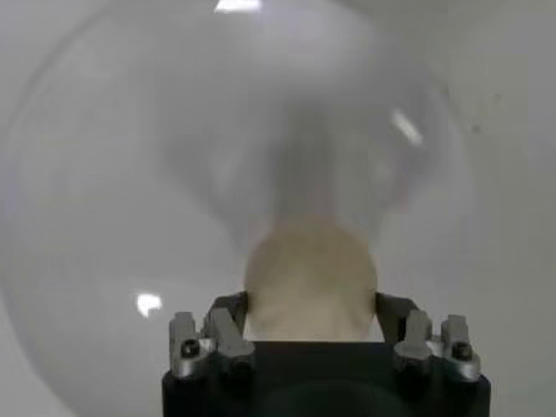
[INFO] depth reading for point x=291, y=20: 27.4 cm.
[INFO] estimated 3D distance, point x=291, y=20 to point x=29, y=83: 17.9 cm.
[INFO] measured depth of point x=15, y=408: 27.6 cm.
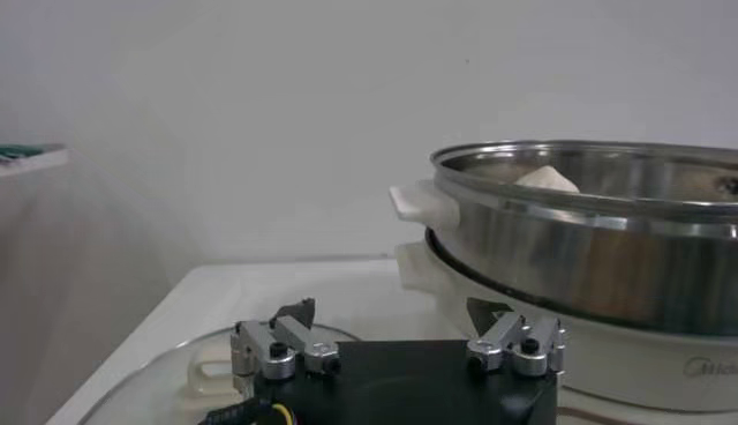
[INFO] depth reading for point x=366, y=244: 66.8 cm.
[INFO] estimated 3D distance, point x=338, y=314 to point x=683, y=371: 36.7 cm.
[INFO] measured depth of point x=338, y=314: 50.0 cm.
